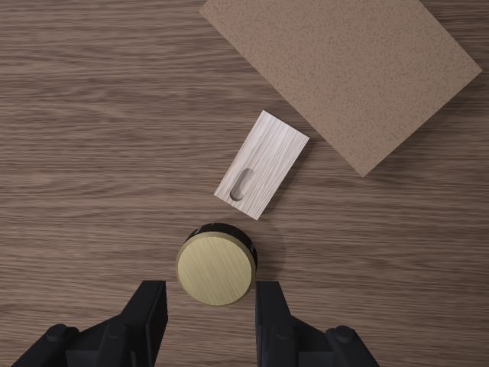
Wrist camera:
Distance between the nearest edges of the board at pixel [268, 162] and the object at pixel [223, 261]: 0.9 in
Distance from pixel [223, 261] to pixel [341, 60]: 8.6 in
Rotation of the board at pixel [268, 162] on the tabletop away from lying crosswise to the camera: 60°
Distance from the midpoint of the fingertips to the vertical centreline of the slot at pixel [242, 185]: 1.0 in
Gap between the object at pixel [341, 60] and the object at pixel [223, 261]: 5.1 in
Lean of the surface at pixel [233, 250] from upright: 90°
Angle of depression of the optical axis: 75°
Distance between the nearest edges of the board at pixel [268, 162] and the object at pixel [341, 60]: 0.4 in
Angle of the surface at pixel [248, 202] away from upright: 90°
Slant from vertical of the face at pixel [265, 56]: 90°
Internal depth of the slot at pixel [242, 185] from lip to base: 0.4 in
